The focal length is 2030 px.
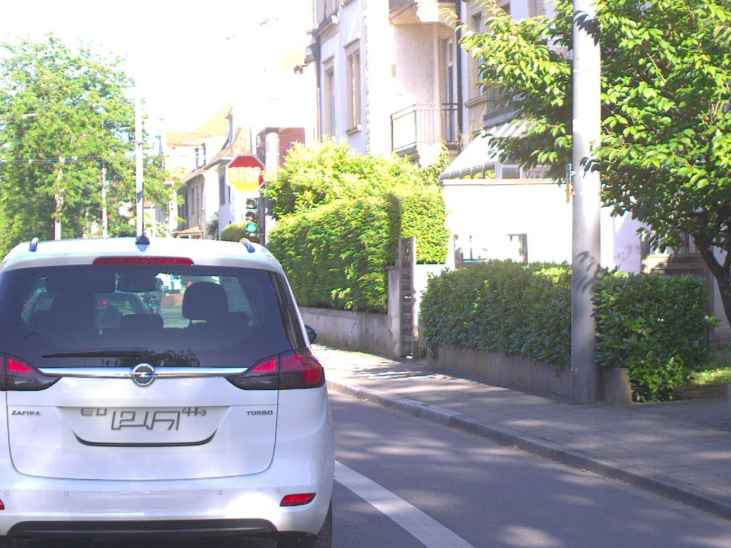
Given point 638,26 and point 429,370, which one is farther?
point 429,370

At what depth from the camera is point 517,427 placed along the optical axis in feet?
60.8

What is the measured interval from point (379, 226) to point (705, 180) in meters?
13.4

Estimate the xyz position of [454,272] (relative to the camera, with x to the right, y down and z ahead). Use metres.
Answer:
(1.20, -0.02, 27.59)

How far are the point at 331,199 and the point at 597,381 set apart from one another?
2239 cm

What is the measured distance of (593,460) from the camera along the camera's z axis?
15.6 meters

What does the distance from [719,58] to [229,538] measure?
11.3m

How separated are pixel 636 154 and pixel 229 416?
11742mm

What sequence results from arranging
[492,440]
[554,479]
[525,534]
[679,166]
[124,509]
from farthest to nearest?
[679,166], [492,440], [554,479], [525,534], [124,509]

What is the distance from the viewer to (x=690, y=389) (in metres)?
19.9

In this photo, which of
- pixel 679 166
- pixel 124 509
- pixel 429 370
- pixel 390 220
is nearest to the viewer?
pixel 124 509

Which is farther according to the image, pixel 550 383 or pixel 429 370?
pixel 429 370

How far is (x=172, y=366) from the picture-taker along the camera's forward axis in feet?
28.9

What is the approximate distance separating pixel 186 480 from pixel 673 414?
10669 mm

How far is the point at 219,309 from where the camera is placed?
899cm

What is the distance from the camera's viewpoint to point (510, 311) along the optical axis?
2422 centimetres

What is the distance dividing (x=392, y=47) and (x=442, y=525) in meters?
41.1

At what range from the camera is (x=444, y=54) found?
52723 millimetres

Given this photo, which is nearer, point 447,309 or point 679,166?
point 679,166

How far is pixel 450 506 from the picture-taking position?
12967mm

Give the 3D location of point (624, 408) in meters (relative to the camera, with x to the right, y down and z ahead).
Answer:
(2.53, 1.30, 19.88)

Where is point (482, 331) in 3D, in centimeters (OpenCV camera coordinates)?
(150, 74, 2619)

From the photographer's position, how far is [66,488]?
28.8 ft
